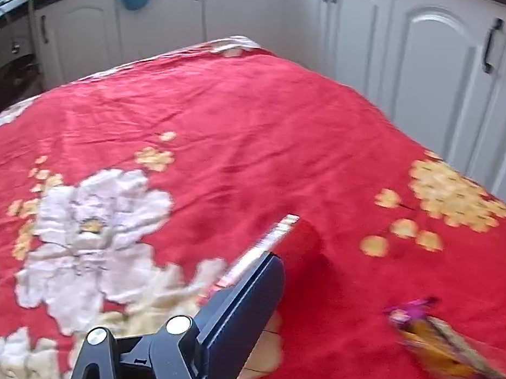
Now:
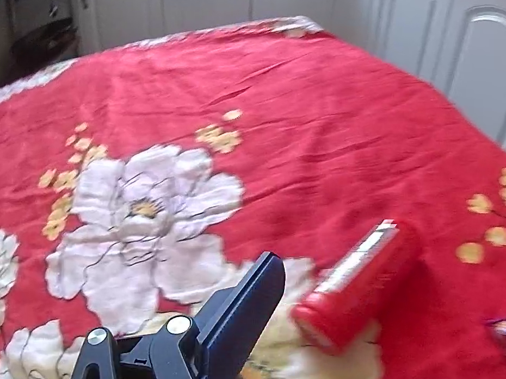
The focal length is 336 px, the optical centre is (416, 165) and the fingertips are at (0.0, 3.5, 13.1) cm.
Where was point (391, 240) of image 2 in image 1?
[287, 237]
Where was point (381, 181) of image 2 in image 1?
[293, 184]
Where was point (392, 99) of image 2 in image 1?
[311, 107]
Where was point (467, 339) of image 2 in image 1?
[365, 328]
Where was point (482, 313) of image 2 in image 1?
[384, 303]
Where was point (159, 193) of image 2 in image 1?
[103, 211]
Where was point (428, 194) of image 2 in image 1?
[336, 193]
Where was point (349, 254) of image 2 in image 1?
[247, 251]
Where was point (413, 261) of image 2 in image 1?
[310, 257]
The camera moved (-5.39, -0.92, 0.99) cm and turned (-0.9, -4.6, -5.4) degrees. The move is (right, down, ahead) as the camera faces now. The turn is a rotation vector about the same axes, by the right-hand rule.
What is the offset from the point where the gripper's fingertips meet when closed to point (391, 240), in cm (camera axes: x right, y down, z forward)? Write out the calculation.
Match in image 1: (287, 237)
Lens distortion: too large to triangulate
Estimated depth ≈ 18.9 cm
Right of the camera = (x - centre x) * depth / focal length = (391 - 416) * 18.9 / 336 = -1.4 cm
Down from the camera = (y - centre y) * depth / focal length = (240 - 165) * 18.9 / 336 = 4.2 cm
From the fingertips = (right, down, depth) - fingertips = (-1.4, 4.2, 18.9) - (0.0, 3.5, 13.1) = (-1.4, 0.7, 5.8) cm
Between the fingers? no
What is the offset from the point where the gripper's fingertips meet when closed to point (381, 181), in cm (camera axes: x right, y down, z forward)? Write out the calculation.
Match in image 1: (293, 184)
Lens distortion: too large to triangulate
Estimated depth ≈ 26.1 cm
Right of the camera = (x - centre x) * depth / focal length = (381 - 416) * 26.1 / 336 = -2.7 cm
Down from the camera = (y - centre y) * depth / focal length = (181 - 165) * 26.1 / 336 = 1.2 cm
From the fingertips = (right, down, depth) - fingertips = (-2.7, 1.2, 26.1) - (0.0, 3.5, 13.1) = (-2.7, -2.3, 13.0) cm
Between the fingers? no
